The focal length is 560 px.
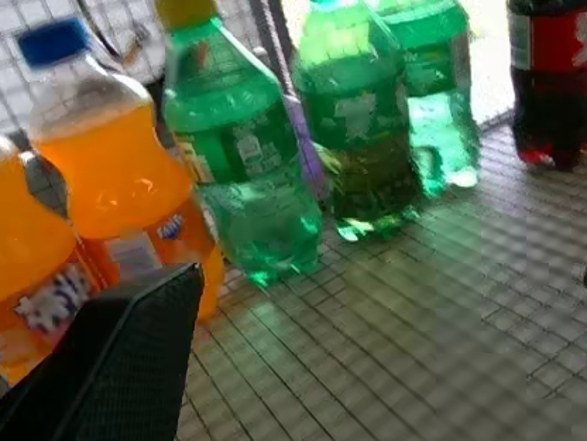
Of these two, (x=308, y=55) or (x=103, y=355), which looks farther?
(x=308, y=55)

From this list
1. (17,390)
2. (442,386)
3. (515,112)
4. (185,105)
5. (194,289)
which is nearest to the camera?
(17,390)

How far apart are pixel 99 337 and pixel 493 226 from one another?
0.274 meters

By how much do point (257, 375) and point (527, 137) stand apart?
0.243 meters

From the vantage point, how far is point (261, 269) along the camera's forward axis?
323mm

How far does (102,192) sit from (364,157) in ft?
0.463

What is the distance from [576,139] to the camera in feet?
1.141

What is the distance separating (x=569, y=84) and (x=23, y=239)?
1.022 ft

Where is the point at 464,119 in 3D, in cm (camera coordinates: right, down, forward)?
(10.8, -6.4, 34.8)

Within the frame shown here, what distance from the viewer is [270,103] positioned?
28.7 centimetres

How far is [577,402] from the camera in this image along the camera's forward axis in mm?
188

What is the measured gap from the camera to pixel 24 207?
0.832 ft

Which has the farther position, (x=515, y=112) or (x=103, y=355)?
(x=515, y=112)

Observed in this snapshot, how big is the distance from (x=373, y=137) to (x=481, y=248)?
0.086 m

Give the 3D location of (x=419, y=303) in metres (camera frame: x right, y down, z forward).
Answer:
(0.061, 0.040, 0.265)

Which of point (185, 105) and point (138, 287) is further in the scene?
point (185, 105)

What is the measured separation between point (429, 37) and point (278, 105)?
0.103 m

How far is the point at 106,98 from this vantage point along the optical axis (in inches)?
10.75

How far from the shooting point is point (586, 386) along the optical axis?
0.633 feet

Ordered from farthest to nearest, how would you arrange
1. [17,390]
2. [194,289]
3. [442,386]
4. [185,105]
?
[185,105] > [442,386] > [194,289] > [17,390]

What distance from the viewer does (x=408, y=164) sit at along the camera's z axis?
339 millimetres

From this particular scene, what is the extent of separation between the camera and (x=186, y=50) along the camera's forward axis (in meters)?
0.280

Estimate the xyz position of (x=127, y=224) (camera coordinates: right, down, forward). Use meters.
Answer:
(-0.079, 0.002, 0.277)
